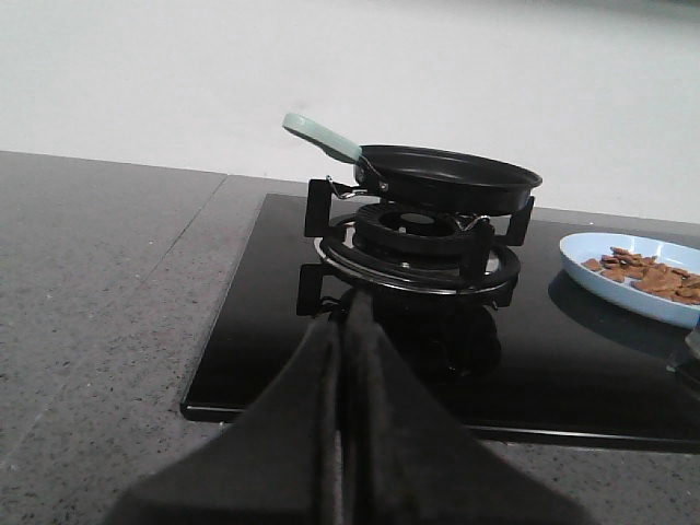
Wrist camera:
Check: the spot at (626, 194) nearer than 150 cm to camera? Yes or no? yes
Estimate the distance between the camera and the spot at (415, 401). 8.5 cm
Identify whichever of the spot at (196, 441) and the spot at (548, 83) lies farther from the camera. the spot at (548, 83)
